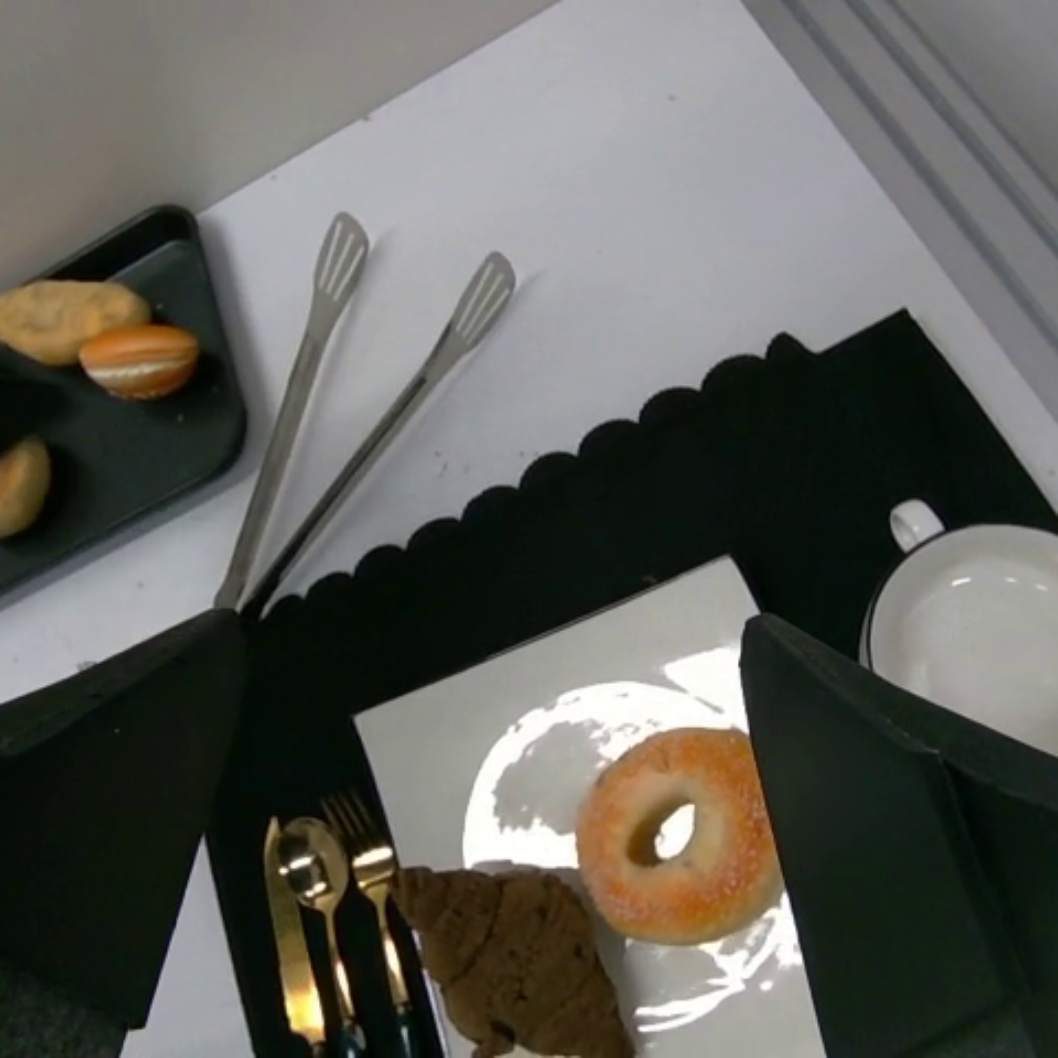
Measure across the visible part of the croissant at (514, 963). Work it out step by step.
Real size ≈ 6.6 cm
Opposite edges: (441, 990), (593, 936)
Apparent size = √((593 − 441)² + (990 − 936)²) = 161 px
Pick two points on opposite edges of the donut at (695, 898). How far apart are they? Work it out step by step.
Real size ≈ 8.3 cm
Opposite edges: (649, 740), (697, 941)
Apparent size = √((697 − 649)² + (941 − 740)²) = 207 px
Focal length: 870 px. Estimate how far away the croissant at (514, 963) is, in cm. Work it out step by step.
Distance from the camera = focal length × real size ÷ apparent size = 870 × 6.6 ÷ 161 = 35.7 cm
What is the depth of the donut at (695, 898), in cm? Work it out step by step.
Distance from the camera = focal length × real size ÷ apparent size = 870 × 8.3 ÷ 207 = 34.9 cm
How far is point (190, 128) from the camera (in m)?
0.585
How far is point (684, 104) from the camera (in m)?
0.537
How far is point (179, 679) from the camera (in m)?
0.122
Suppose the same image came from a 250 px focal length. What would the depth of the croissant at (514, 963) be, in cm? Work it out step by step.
Distance from the camera = focal length × real size ÷ apparent size = 250 × 6.6 ÷ 161 = 10.2 cm
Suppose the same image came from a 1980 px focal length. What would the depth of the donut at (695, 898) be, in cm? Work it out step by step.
Distance from the camera = focal length × real size ÷ apparent size = 1980 × 8.3 ÷ 207 = 79.4 cm
